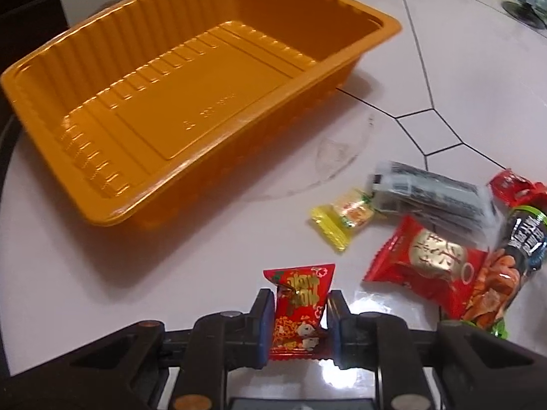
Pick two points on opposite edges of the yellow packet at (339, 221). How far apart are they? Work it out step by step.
Real size: about 3.8 cm
Edges: (321, 235), (368, 201)
Size in pixels = sqrt((368 - 321)^2 + (235 - 201)^2) = 58 px
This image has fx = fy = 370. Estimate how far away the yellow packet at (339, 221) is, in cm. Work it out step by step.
Depth = focal length * real size / size in pixels = 370 * 3.8 / 58 = 24.2 cm
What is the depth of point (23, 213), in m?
0.230
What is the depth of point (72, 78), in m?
0.271
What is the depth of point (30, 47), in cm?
157.0
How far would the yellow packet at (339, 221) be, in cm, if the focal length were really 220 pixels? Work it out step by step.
Depth = focal length * real size / size in pixels = 220 * 3.8 / 58 = 14.4 cm
